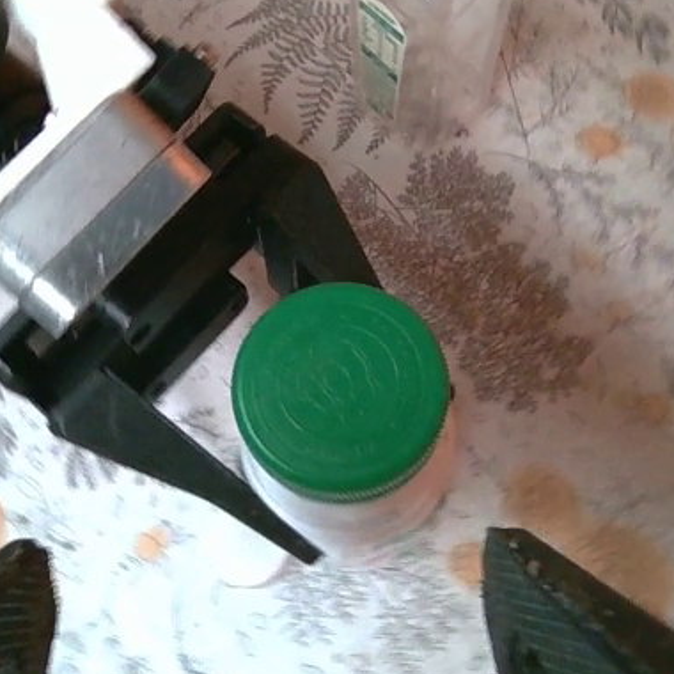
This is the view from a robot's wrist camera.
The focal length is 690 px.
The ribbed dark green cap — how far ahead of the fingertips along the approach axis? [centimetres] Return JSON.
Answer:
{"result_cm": 3.5}
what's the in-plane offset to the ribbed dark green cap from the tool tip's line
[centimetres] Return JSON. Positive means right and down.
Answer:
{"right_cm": 1.3, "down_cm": -0.8}
